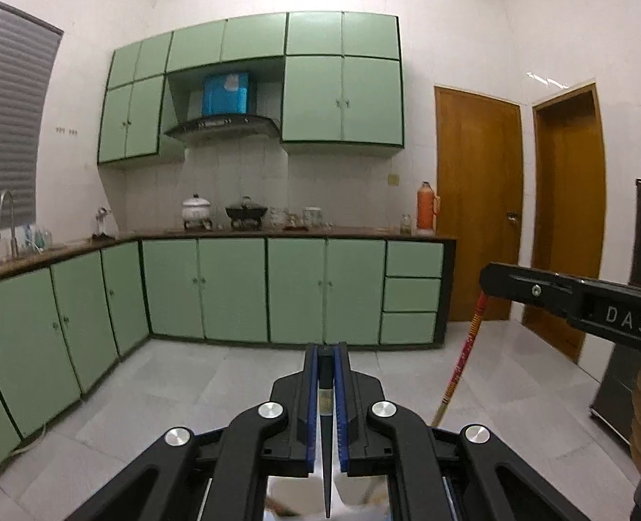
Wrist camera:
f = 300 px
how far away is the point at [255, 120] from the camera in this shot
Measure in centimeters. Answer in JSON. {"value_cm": 175.9}
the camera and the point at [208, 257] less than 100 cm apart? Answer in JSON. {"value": false}
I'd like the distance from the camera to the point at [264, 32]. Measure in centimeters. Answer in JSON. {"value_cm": 164.2}
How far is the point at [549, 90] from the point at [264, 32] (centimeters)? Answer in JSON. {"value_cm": 231.8}
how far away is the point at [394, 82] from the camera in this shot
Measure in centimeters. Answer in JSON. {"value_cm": 169.6}
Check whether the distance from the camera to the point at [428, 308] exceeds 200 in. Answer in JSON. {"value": false}
